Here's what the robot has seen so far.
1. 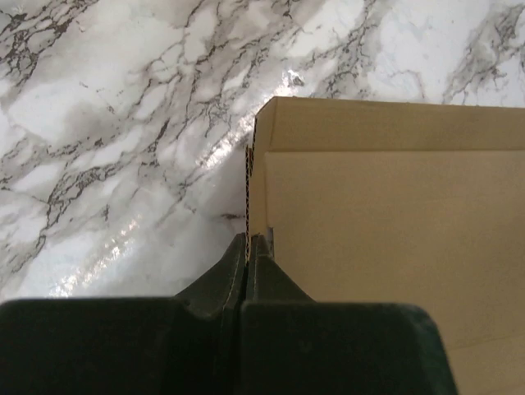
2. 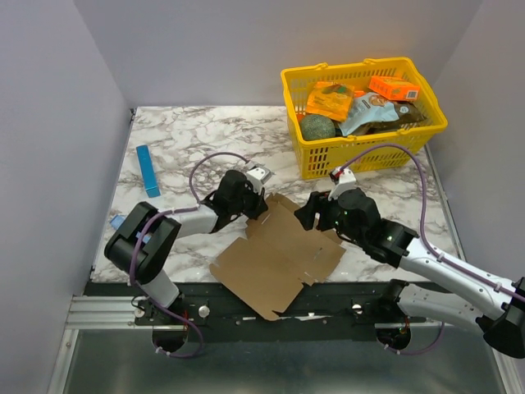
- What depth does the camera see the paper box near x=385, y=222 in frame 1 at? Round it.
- 19 cm
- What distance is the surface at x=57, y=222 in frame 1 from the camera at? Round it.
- 16 cm
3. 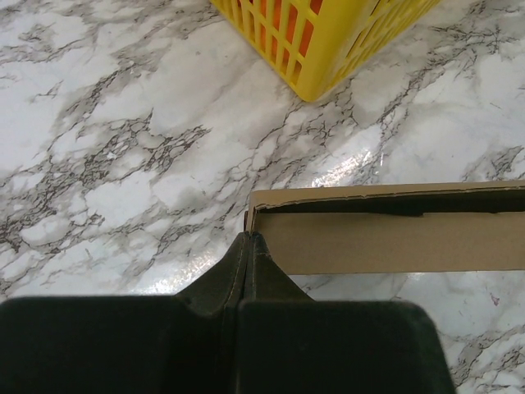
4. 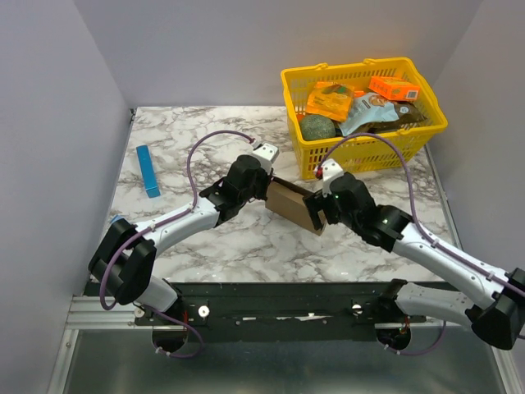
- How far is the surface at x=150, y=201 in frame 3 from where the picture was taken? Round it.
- 28 cm
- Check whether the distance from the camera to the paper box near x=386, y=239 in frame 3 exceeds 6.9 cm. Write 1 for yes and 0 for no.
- 1
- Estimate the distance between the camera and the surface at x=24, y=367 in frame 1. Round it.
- 3 cm
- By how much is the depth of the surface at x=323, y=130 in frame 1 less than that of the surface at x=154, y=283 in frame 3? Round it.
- 9 cm
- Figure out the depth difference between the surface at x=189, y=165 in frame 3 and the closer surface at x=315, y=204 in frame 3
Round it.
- 14 cm
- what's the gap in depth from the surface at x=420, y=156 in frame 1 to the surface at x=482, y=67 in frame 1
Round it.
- 3 cm
